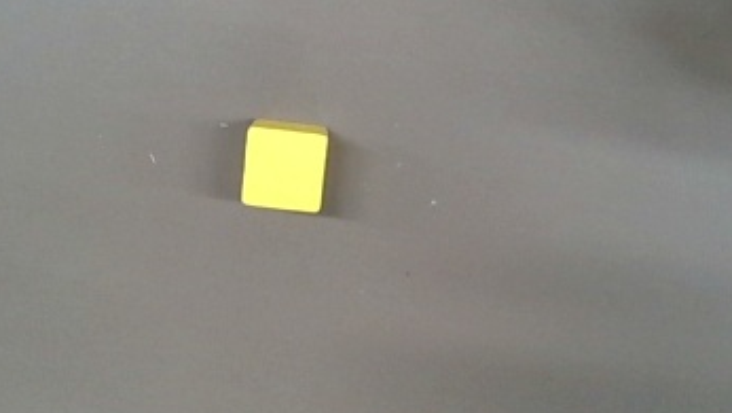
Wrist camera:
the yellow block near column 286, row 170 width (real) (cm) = 5.1
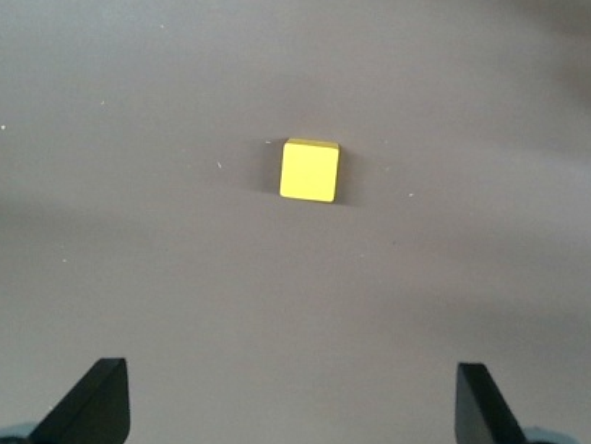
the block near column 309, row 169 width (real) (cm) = 5.2
